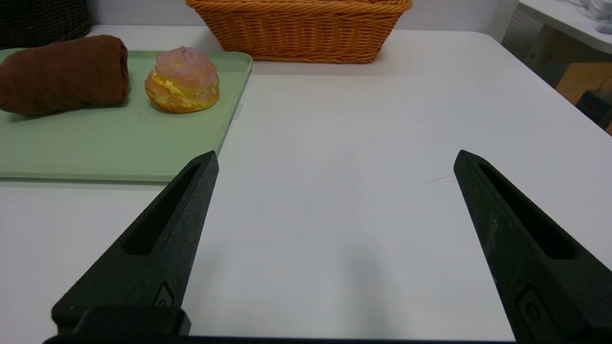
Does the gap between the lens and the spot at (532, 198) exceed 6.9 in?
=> Yes
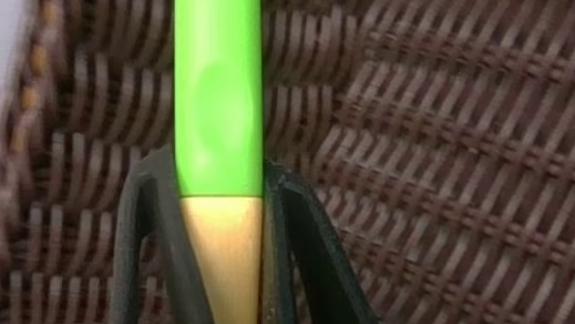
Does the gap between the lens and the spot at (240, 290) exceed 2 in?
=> Yes
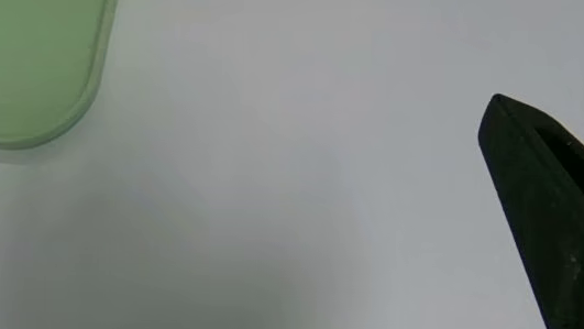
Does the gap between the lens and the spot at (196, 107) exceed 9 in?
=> Yes
